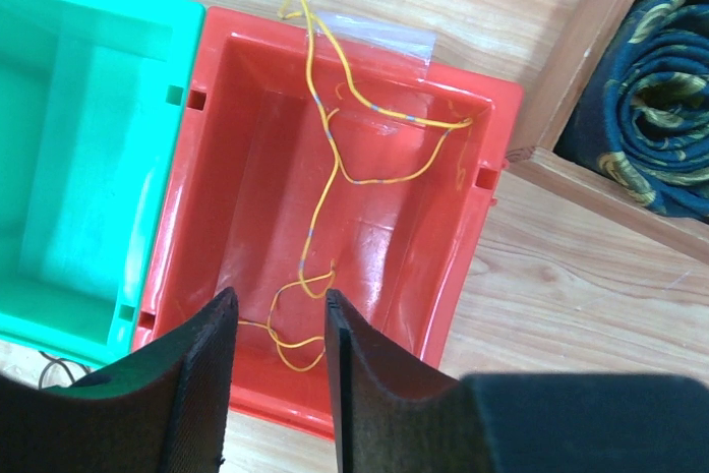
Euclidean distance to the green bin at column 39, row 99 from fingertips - 7.7 inches
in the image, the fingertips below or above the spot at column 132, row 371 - above
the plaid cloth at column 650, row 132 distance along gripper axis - 3.2 inches
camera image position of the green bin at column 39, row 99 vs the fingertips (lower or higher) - higher
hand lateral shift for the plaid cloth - right 6.3 inches
